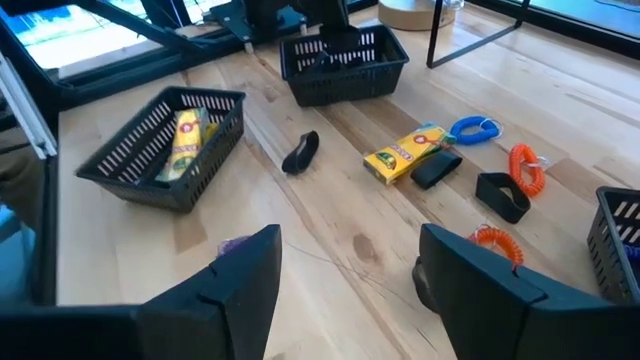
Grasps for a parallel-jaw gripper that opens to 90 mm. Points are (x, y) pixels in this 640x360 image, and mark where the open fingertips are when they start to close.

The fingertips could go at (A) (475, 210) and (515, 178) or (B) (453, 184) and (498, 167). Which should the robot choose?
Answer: A

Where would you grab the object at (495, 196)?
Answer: [[466, 212], [532, 183]]

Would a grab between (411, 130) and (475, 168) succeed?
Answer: Yes

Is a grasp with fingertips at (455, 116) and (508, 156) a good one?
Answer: No

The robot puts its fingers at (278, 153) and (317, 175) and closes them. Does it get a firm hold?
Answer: Yes

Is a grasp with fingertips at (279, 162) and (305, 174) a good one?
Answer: Yes

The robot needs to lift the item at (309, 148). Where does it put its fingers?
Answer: [[294, 145], [323, 154]]

